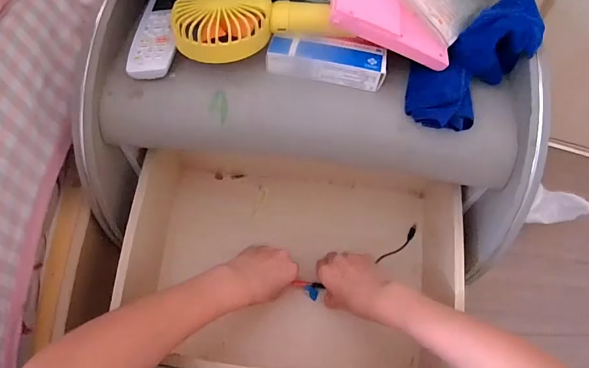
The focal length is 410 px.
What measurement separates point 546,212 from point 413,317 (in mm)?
526

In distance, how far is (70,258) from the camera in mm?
452

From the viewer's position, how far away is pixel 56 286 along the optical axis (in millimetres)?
432

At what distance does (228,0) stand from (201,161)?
0.973 ft

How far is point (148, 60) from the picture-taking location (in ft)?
1.252

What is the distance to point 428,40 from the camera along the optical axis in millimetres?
365

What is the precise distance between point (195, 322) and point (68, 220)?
0.789 ft

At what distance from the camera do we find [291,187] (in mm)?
609

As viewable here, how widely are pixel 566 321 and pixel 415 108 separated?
2.278 feet

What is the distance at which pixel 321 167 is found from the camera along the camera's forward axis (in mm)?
615

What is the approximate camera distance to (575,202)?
698 millimetres

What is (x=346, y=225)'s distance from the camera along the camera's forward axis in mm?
586

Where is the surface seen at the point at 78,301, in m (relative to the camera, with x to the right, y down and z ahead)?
(-0.275, 0.139, 0.444)

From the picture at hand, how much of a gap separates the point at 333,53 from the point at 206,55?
0.122 meters

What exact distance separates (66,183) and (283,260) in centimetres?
30.6

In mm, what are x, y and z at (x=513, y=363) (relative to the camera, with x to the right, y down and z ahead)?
(190, 151, 288)

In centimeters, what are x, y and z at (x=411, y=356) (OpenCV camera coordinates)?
(16.1, 23.4, 50.5)

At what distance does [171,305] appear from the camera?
343mm
